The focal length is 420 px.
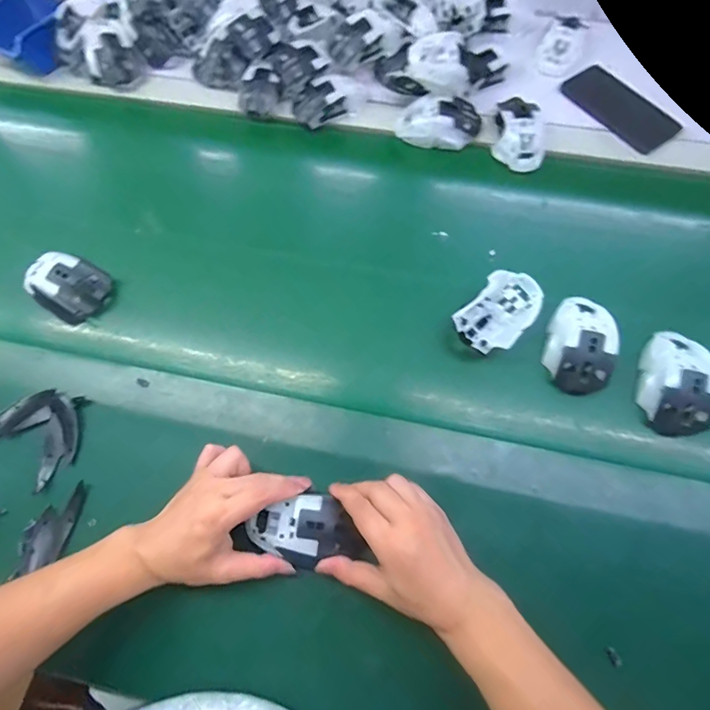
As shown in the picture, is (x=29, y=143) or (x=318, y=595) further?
(x=29, y=143)

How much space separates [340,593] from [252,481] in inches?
5.45

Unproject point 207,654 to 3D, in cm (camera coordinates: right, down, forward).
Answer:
(-14.0, 28.3, 39.9)

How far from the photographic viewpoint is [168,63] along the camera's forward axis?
2.140 ft

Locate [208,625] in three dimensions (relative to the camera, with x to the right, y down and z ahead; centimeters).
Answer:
(-13.8, 25.5, 39.7)

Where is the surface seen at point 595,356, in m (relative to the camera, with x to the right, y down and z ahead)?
(0.256, 0.002, 0.447)

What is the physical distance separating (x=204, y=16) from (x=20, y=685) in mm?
985

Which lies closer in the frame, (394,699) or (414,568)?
(414,568)

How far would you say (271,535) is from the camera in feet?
1.314

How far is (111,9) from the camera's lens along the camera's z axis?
65.2 cm

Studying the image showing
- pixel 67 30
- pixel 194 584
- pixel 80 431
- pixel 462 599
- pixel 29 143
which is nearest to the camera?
pixel 462 599

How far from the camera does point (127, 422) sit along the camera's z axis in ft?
1.521

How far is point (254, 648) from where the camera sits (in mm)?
402

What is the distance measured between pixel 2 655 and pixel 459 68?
0.766 metres

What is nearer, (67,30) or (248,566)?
(248,566)

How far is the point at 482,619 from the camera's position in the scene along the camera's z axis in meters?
0.340

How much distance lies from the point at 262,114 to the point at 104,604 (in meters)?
0.617

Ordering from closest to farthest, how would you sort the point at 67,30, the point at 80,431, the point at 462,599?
the point at 462,599
the point at 80,431
the point at 67,30

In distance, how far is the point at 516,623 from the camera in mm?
334

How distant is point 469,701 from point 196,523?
35.1 cm

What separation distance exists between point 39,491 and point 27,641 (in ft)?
0.488

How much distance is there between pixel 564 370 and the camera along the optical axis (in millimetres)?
458

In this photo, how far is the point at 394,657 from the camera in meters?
0.420
